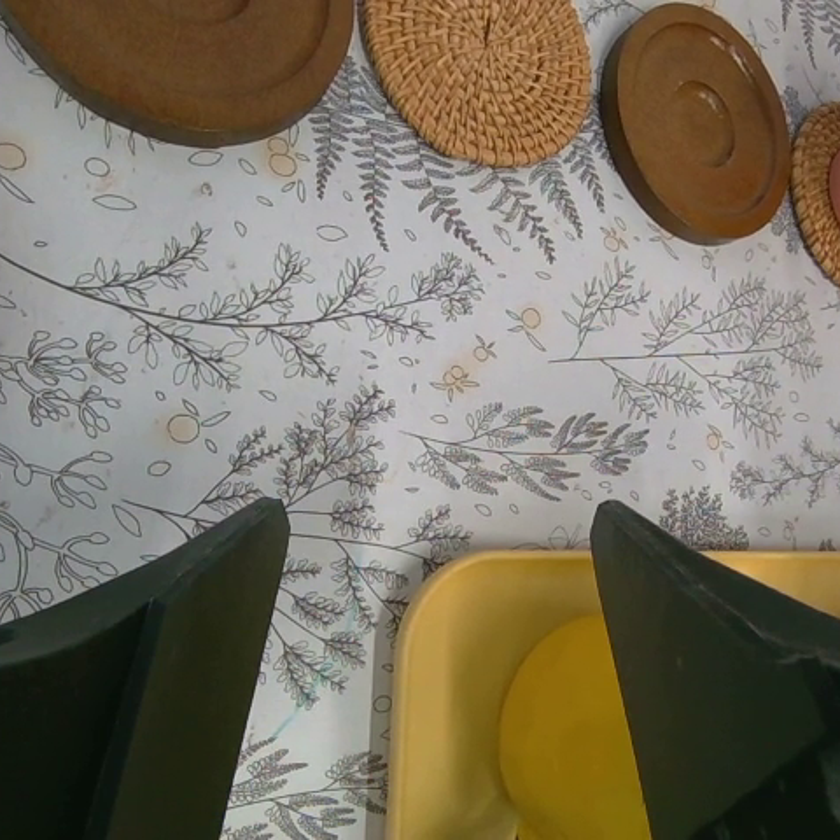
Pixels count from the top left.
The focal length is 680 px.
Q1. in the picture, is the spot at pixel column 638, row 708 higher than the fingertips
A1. no

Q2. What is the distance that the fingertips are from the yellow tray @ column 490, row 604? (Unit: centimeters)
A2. 10.4cm

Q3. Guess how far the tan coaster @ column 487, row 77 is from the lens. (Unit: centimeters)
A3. 25.8cm

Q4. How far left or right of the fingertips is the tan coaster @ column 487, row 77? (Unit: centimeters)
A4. right by 1.7cm

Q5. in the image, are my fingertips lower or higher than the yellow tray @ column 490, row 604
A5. higher

